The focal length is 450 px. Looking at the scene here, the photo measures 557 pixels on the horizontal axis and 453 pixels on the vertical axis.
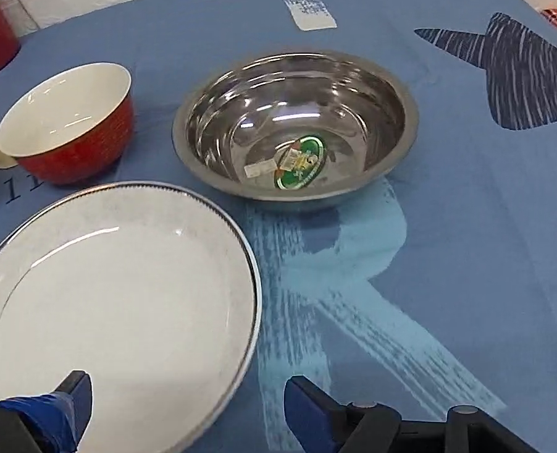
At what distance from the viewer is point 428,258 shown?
0.827 feet

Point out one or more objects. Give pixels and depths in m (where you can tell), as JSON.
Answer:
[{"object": "steel bowl", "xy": [296, 133], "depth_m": 0.314}, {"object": "table", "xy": [533, 300], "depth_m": 0.227}, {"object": "red bowl", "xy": [70, 127]}]

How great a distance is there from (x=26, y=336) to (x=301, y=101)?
0.23 metres

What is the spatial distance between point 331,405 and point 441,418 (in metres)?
0.12

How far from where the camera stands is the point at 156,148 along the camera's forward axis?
338 mm

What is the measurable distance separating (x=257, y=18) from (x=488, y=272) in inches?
14.16

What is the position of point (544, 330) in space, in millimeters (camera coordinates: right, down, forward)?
(146, 51, 215)

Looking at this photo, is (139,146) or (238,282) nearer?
(238,282)

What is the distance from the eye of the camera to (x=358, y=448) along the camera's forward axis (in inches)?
3.01

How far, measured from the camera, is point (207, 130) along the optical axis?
11.45 inches

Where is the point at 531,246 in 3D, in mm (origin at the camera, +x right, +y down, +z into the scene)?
(155, 8, 249)

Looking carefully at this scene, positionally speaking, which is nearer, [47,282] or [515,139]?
[47,282]

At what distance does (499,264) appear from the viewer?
0.24m

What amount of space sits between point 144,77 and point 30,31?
0.33 meters

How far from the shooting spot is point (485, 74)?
0.36 m

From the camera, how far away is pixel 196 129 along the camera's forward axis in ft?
0.94

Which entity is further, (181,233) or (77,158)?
(77,158)

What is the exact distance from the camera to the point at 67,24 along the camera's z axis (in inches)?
22.21
